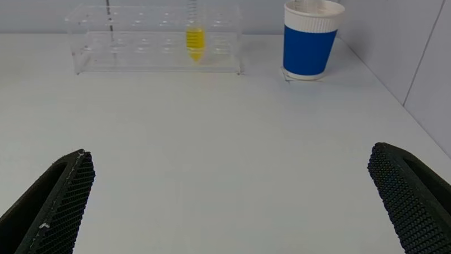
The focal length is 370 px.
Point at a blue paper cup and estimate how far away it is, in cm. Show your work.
Position in the image: (314, 22)
Opposite edges: (283, 38), (333, 40)
Size in pixels = √((333 − 283)² + (40 − 38)²) = 50 px
Physical size ≈ 6.3 cm
Depth = focal length × physical size / size in pixels = 370 × 6.3 / 50 = 46.6 cm
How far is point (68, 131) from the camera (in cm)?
40.0
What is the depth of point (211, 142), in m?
0.384
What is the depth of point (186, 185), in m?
0.331
